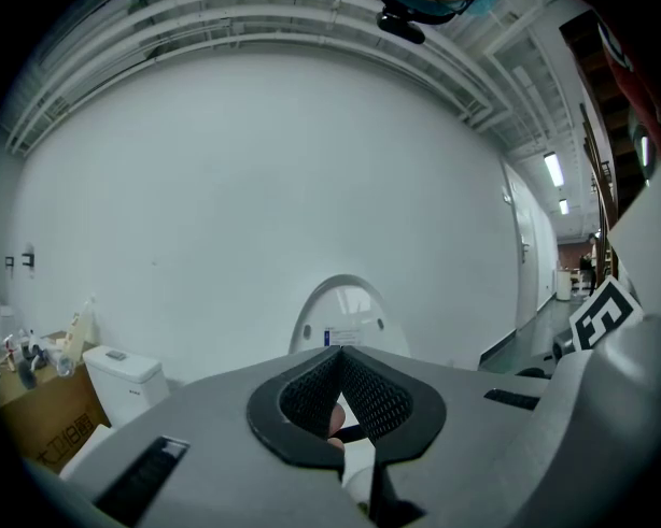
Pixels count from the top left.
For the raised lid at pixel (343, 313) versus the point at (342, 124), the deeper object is the point at (342, 124).
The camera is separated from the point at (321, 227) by 23 inches.
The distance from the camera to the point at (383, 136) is 27 inches.
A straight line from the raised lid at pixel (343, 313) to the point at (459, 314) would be 28 inches long.
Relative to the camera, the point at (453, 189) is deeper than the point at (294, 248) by 9 inches.
